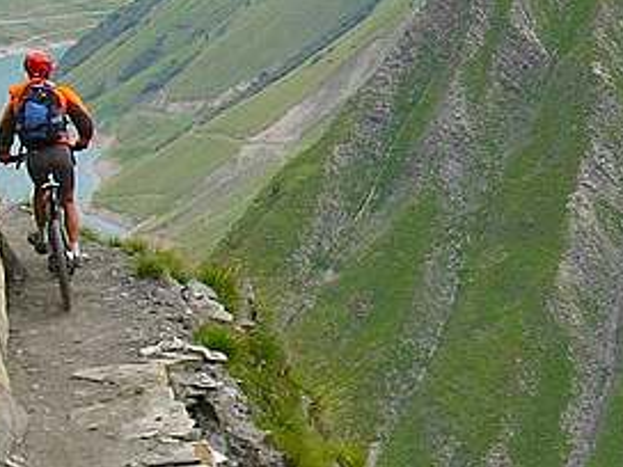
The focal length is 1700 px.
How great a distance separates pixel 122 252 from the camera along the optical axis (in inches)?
1049

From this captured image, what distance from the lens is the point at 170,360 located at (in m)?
22.5

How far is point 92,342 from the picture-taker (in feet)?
76.1

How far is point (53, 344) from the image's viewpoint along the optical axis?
23.2 meters

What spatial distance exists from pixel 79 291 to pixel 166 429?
512cm

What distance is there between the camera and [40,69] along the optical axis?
22901 millimetres

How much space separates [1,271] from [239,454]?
3.99 meters

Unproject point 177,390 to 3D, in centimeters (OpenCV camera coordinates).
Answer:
(-168, 199, 2175)

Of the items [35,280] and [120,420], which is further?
[35,280]

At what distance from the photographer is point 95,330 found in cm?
2357

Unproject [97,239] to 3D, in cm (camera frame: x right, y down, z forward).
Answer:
(-341, 11, 2795)

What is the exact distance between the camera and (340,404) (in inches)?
1010

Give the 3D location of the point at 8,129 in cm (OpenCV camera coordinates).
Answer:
(-394, -134, 2305)

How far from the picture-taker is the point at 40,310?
24286 mm

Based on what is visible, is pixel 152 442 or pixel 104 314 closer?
pixel 152 442

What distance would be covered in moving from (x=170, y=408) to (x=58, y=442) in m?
1.42

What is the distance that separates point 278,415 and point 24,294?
172 inches

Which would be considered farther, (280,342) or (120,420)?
(280,342)

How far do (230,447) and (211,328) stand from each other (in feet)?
11.5

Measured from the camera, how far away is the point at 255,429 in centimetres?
2151

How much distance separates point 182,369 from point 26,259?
4349mm
